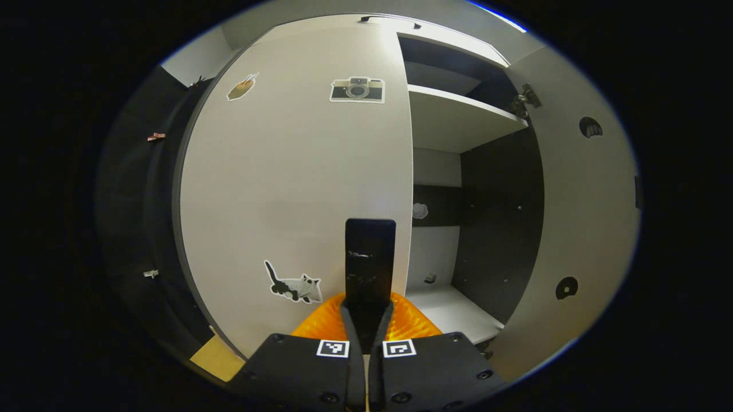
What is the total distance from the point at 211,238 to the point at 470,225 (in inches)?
19.70

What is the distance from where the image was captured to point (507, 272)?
25.4 cm

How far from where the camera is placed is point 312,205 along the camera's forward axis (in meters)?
0.144

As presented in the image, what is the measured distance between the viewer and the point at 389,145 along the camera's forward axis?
14.5 cm

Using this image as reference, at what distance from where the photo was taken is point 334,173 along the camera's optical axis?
14.4 centimetres

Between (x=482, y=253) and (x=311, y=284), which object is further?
(x=482, y=253)

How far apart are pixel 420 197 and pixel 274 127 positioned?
371mm

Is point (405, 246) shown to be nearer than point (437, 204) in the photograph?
Yes

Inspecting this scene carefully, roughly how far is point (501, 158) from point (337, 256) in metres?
0.360

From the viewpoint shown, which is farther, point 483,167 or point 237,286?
point 483,167

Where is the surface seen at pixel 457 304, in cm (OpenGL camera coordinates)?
(23.6, -27.7, -36.2)

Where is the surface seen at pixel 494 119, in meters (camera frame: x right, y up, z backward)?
(0.216, 0.168, -0.215)

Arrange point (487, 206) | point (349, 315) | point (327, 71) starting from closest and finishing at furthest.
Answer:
point (349, 315) < point (327, 71) < point (487, 206)

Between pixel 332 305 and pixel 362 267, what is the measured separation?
0.040m

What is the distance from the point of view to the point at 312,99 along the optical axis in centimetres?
14.1

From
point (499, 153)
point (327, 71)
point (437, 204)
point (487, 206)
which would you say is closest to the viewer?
point (327, 71)

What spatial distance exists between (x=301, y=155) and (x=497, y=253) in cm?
39.4

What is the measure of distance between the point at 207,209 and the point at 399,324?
0.668ft

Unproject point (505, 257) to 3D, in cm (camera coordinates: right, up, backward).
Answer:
(27.6, -10.9, -26.9)

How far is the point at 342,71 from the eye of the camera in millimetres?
141

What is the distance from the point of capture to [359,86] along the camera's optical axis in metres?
0.143

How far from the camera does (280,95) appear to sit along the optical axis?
0.455 ft

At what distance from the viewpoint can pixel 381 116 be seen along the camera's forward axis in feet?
0.475
